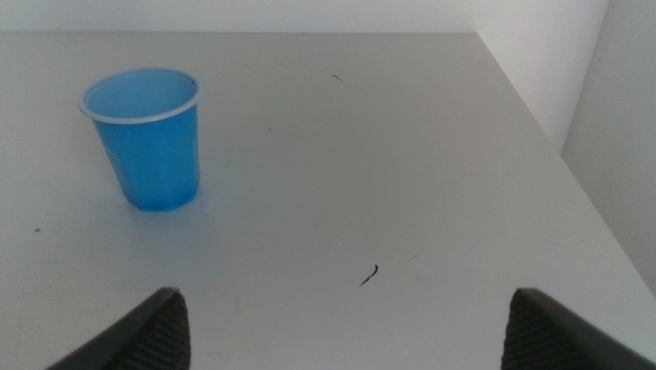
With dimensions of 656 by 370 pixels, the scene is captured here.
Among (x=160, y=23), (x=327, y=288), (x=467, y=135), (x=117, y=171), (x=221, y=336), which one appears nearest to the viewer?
(x=221, y=336)

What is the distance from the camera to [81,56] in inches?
21.53

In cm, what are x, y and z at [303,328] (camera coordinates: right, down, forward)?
(-1.3, 7.6, 27.7)

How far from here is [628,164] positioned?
588 mm

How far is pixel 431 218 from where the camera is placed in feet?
1.158

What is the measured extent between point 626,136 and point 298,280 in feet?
1.531

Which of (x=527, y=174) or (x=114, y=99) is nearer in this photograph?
(x=114, y=99)

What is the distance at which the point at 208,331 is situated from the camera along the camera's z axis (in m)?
0.275

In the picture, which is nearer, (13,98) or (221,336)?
(221,336)

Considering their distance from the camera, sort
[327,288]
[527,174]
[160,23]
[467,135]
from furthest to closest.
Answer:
[160,23], [467,135], [527,174], [327,288]

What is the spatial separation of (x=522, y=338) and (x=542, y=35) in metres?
0.615

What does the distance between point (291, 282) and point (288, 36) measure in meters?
0.390

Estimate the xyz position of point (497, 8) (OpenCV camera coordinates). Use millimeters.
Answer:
(199, -207, 619)

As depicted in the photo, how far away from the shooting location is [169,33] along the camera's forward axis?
24.08 inches

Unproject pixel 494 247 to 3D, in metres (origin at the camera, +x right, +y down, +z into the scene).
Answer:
(0.104, 0.039, 0.331)

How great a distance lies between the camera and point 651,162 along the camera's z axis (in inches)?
21.62

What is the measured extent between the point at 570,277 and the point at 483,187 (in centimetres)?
9.5

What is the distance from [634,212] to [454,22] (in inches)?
11.55

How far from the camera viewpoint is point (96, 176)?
38.1 cm

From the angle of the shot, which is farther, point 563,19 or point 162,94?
point 563,19

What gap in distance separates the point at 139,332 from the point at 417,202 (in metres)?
0.292

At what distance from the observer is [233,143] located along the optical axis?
16.59 inches

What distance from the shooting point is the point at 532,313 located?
10.4cm
